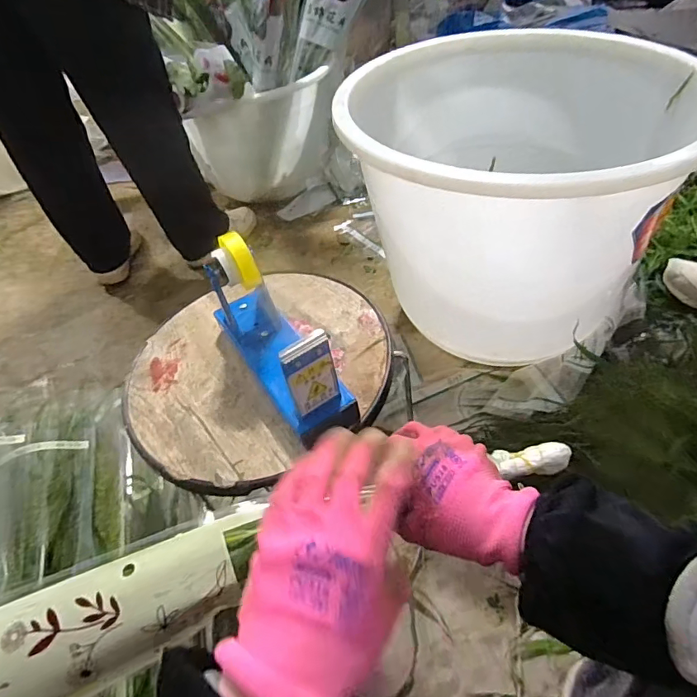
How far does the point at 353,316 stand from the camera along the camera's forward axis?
1.844 feet

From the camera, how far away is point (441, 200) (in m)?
0.77

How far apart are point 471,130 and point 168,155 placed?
734 mm

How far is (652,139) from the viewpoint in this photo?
87.0 cm

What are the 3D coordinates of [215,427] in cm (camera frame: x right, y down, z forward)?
(-12.8, 7.5, 49.3)

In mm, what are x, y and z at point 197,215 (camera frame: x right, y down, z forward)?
(-392, -356, 1262)

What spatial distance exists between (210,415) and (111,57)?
87.2 centimetres

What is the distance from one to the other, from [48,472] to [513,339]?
752 mm

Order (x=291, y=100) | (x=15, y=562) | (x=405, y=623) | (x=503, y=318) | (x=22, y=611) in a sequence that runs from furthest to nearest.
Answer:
(x=291, y=100), (x=503, y=318), (x=405, y=623), (x=15, y=562), (x=22, y=611)

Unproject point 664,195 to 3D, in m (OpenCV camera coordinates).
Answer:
(0.464, -0.226, 0.655)

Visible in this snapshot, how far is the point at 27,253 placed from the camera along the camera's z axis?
5.418ft

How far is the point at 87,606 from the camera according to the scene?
1.066 ft

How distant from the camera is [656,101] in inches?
32.68

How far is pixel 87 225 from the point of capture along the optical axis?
1.24 meters

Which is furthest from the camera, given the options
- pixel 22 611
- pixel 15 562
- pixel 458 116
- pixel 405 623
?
pixel 458 116

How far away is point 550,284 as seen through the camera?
2.723 feet

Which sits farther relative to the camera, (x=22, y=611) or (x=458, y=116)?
(x=458, y=116)

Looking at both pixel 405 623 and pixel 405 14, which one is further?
pixel 405 14

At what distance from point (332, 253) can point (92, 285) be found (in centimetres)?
70.5

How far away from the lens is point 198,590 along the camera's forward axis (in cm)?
32.5

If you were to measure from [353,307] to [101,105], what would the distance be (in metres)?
0.86

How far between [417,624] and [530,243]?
62.6 centimetres

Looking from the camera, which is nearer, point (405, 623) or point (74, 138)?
point (405, 623)
